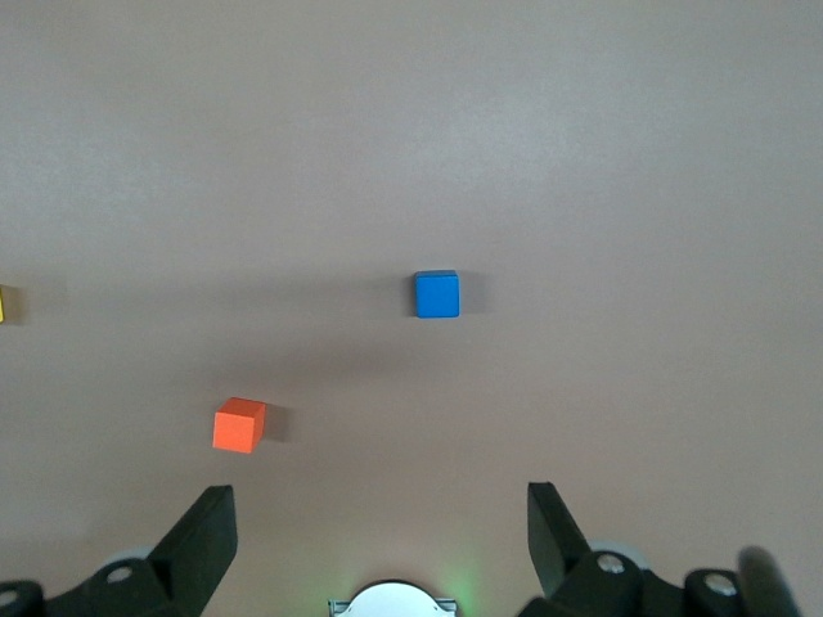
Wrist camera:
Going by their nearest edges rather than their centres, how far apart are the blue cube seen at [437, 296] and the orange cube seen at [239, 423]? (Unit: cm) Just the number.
24
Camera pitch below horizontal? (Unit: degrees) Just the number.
78
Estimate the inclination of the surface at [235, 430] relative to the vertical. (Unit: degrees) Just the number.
85
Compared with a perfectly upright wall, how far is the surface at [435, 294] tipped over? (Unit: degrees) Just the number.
83
